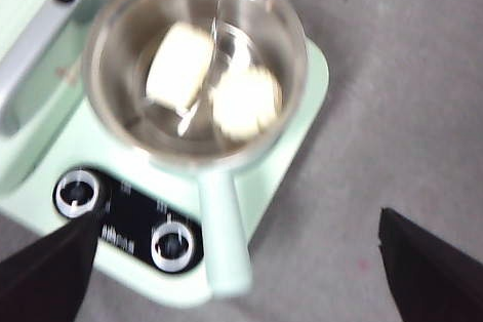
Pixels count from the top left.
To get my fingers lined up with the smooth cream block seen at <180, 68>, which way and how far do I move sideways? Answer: left: 4.2 cm
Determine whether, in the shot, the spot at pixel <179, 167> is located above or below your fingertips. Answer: above
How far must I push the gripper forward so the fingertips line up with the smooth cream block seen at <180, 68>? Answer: 21.7 cm
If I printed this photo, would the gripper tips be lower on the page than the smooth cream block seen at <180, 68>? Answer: yes
